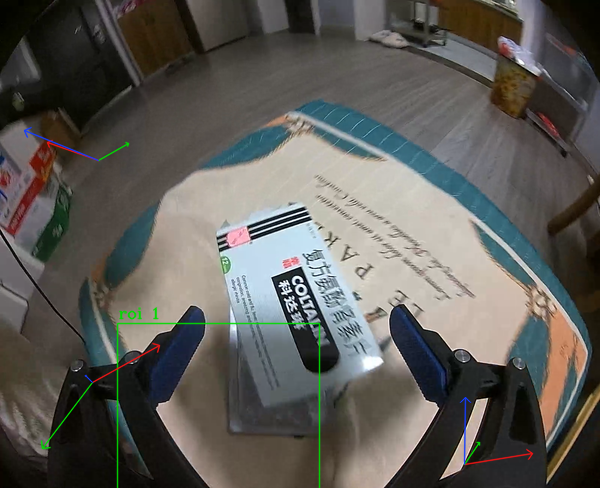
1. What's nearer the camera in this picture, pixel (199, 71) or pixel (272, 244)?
pixel (272, 244)
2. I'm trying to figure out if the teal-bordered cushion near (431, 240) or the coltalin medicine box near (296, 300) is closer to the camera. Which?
the coltalin medicine box
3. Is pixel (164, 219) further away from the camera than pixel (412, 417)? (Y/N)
Y
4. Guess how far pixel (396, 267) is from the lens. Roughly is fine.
6 inches
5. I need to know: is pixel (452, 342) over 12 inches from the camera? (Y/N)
N
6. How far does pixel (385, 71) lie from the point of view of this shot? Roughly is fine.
31 inches
